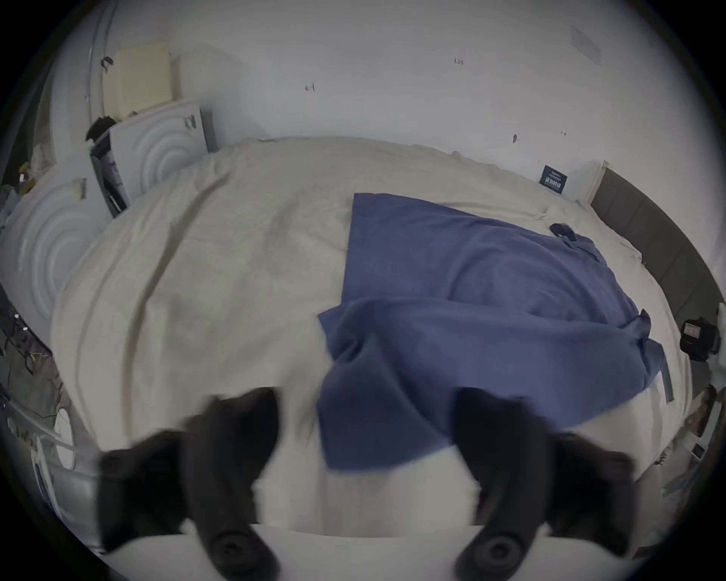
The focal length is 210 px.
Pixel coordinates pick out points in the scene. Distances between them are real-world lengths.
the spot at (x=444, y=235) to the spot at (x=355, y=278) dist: 15.2 centimeters
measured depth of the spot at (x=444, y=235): 28.7 centimeters
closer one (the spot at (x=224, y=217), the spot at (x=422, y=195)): the spot at (x=224, y=217)
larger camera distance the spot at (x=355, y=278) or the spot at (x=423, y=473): the spot at (x=355, y=278)
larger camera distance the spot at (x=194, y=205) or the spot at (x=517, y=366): the spot at (x=194, y=205)
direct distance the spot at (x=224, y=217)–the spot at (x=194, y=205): 11.3 centimeters
